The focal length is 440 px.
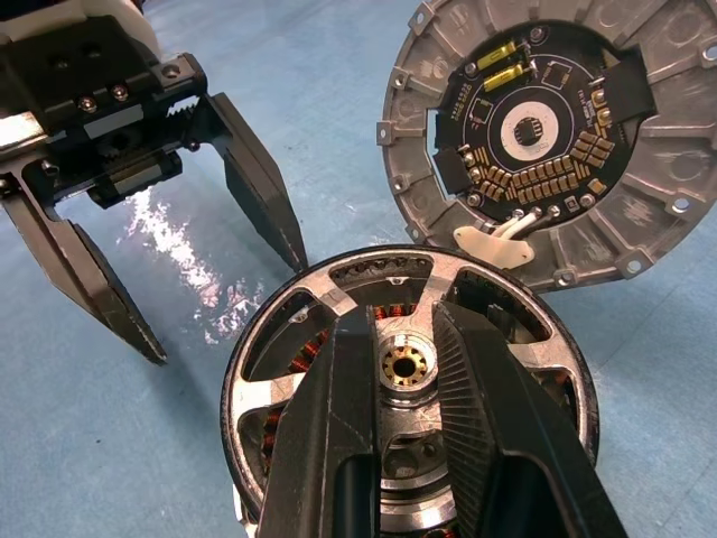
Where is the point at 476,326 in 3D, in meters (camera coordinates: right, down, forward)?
(0.023, 0.010, 0.082)

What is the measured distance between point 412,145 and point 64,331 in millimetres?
196

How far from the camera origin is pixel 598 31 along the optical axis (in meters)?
0.107

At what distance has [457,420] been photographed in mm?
74

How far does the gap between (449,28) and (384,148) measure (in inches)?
1.60

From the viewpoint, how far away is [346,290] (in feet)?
0.385

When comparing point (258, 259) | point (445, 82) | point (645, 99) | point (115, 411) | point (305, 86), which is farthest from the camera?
point (305, 86)

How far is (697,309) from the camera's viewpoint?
0.154 metres

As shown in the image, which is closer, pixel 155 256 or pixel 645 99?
pixel 645 99

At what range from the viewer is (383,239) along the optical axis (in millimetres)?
210

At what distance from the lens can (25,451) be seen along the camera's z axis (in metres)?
0.180

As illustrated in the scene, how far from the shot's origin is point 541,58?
0.388ft

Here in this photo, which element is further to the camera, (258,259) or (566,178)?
(258,259)

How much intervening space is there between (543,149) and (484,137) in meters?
0.018

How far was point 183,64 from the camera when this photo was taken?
0.147 meters

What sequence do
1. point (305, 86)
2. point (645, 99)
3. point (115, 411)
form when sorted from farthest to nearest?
point (305, 86) > point (115, 411) > point (645, 99)

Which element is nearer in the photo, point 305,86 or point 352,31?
point 305,86

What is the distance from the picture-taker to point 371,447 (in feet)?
0.200

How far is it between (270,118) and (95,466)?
0.242 meters

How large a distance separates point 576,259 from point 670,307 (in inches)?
2.50

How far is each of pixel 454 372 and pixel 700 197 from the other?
7.6 cm

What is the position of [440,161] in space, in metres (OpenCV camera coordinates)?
(0.028, -0.035, 0.141)

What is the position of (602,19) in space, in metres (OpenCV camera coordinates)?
(0.060, -0.061, 0.105)
